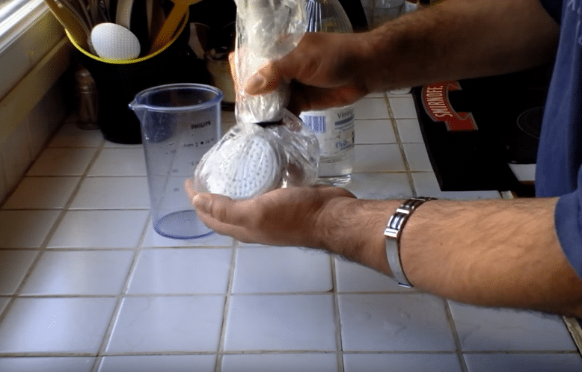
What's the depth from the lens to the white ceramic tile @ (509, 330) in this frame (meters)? 0.833
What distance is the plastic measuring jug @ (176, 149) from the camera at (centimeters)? 99.0
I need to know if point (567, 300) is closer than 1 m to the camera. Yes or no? Yes.
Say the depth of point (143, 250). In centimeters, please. 93.2
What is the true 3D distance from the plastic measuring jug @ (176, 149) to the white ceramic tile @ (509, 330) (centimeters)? 37.5
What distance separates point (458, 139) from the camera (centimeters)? 110.8
